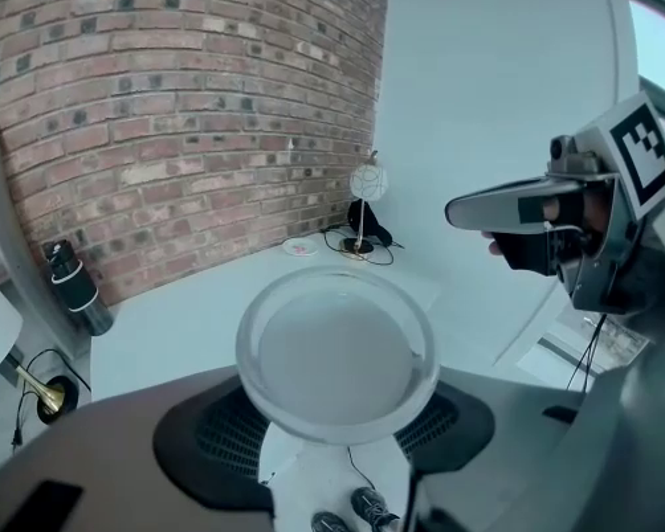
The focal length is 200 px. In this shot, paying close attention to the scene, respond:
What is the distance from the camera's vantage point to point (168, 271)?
518 mm

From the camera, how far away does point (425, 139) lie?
2.581ft

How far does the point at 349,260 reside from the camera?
77.3cm

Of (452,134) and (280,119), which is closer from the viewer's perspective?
(280,119)

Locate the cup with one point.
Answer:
(334, 357)

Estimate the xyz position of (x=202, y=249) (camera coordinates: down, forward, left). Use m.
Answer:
(-0.054, 0.577, 0.423)

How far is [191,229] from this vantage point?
1.719ft

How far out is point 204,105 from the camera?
0.389m

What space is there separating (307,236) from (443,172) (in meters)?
0.686

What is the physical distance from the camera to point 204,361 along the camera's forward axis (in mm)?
355

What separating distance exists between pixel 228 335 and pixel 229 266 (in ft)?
0.977

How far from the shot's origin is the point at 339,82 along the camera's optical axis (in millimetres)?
642

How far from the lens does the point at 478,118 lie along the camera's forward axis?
60.9cm

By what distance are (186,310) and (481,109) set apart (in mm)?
1272

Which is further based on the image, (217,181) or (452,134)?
(452,134)

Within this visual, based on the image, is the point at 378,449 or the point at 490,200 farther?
the point at 378,449

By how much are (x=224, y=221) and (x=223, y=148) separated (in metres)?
0.229

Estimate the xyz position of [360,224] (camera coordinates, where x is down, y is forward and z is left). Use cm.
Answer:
(-16.3, 76.4, -11.1)
